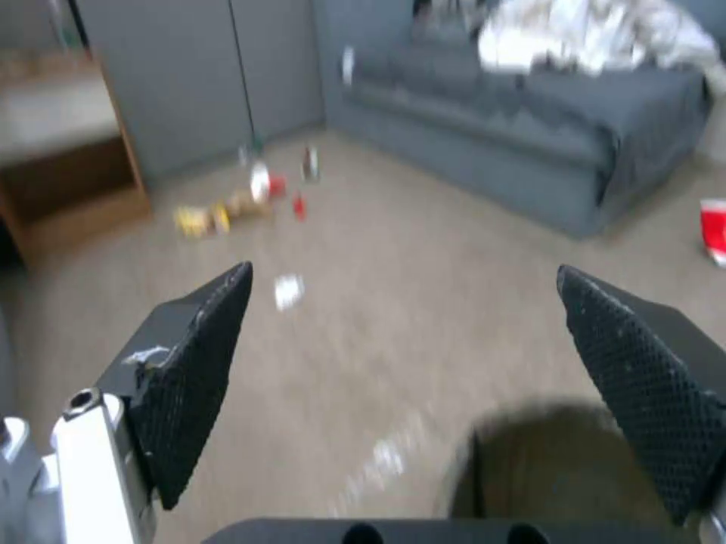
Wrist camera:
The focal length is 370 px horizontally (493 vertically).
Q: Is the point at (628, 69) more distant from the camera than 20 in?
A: Yes
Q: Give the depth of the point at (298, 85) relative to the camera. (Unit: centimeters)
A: Roughly 183.9 cm.
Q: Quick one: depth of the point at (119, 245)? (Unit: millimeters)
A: 1258 mm or so.
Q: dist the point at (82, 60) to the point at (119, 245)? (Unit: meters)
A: Straight line: 0.437 m.
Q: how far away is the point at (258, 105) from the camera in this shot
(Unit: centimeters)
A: It's about 176.8 cm away.
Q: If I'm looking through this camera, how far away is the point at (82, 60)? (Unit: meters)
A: It's 1.110 m away.
